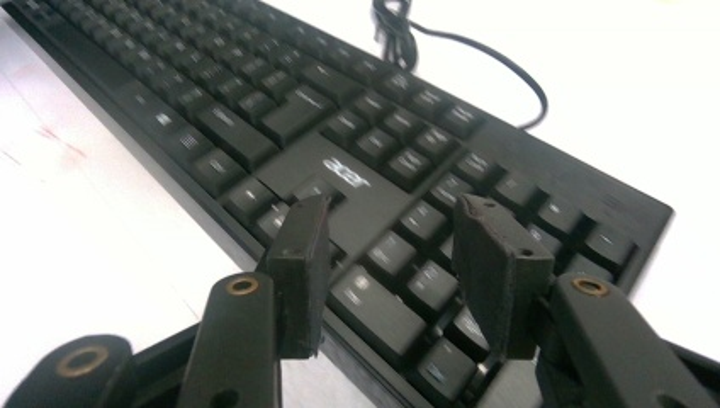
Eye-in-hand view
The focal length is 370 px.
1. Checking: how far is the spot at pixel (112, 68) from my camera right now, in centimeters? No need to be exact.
21
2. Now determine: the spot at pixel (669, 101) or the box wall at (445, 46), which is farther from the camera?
No box wall in this image.
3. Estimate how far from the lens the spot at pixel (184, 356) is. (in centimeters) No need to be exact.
6
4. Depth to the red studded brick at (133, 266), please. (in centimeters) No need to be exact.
Not in view.
